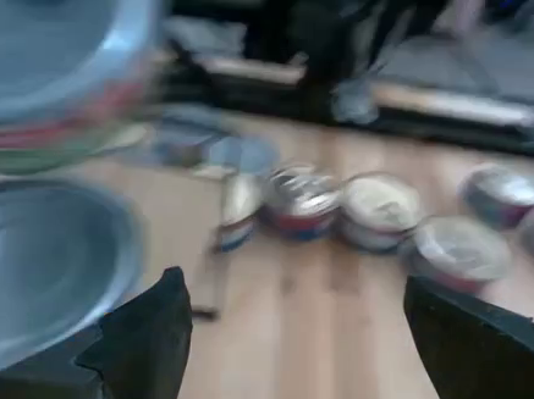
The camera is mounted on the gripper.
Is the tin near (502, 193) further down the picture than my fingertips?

no

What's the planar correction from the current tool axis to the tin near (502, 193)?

262 mm right, then 74 mm down

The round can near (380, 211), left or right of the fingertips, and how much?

104 mm right

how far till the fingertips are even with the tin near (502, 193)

~342 mm

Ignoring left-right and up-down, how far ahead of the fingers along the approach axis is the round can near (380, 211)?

~283 mm

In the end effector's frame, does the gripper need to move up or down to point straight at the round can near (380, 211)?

down

